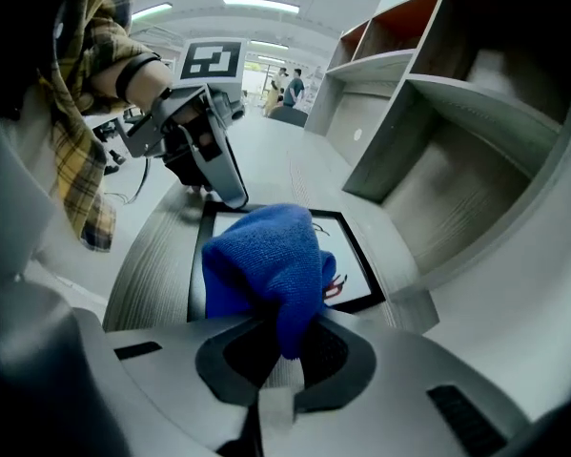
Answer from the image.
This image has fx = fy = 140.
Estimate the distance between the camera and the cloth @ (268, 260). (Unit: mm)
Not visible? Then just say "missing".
88mm
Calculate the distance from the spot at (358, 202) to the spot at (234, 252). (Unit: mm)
309mm
